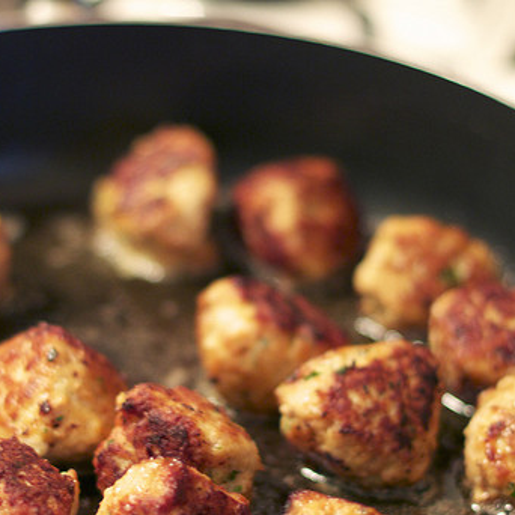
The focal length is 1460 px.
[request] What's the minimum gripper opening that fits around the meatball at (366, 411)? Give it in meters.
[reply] Around 0.044 meters.
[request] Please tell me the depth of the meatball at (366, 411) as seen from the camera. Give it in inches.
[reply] Around 15.6 inches.
